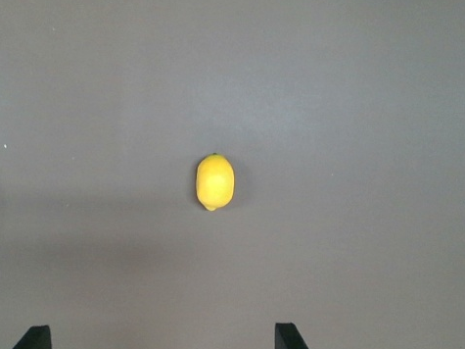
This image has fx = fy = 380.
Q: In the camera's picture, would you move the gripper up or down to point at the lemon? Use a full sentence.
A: Going by the hand-eye camera, the hand must shift toward the lemon up.
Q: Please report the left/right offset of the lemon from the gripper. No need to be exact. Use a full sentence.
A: Lining my fingers up with the lemon takes a sideways move of 0.06 metres to the right.
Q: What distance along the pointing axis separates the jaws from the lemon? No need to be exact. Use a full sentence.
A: Counting only the direction the gripper points, the lemon is ahead of the jaw tips by 0.43 metres.
